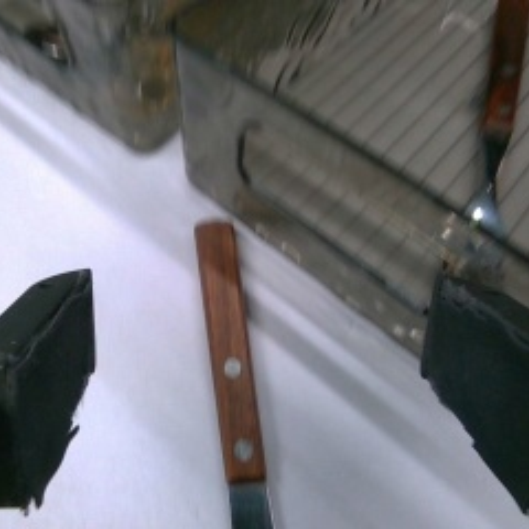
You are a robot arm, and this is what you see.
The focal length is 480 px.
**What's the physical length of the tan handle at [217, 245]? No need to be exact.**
0.09 m.

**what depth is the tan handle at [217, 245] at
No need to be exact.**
0.19 m.

